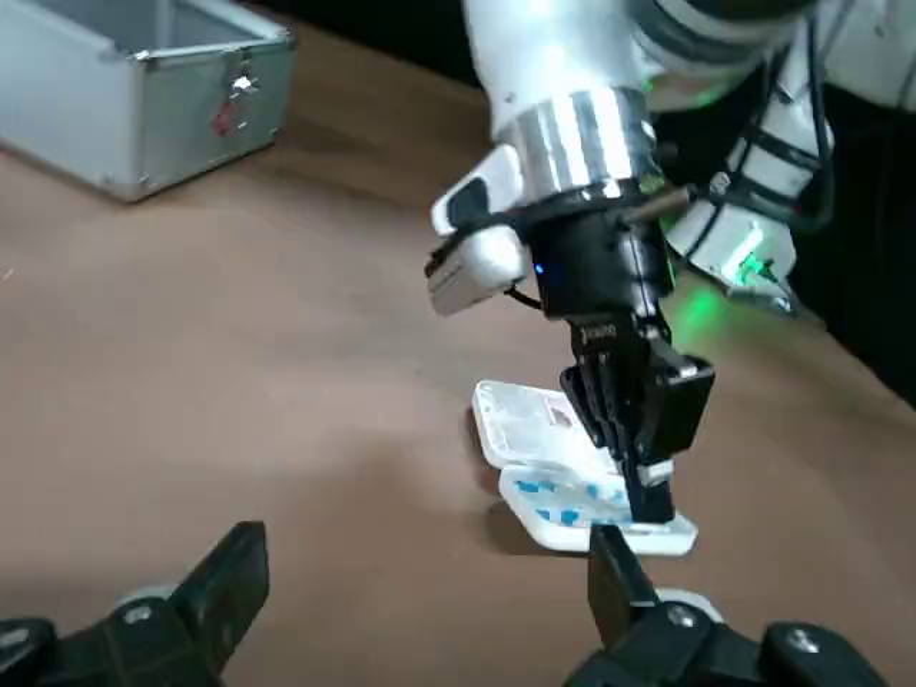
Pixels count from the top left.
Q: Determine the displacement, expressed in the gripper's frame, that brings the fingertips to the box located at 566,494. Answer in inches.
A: right by 2.9, down by 2.6, forward by 7.7
